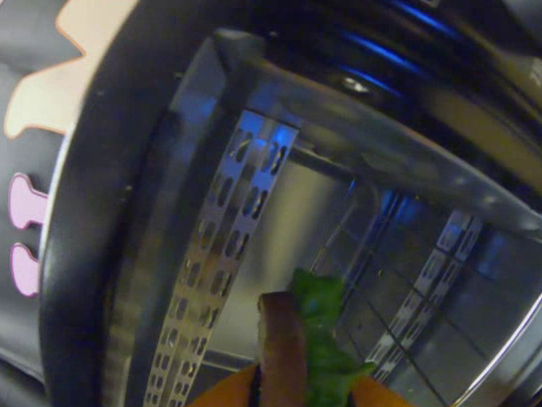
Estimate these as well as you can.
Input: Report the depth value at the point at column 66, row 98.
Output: Approximately 469 mm.
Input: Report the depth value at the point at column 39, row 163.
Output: Approximately 488 mm.
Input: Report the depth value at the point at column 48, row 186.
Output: Approximately 501 mm.
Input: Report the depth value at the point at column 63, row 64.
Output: Approximately 452 mm.
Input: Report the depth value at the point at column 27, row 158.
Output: Approximately 481 mm.
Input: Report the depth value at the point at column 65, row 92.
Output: Approximately 467 mm.
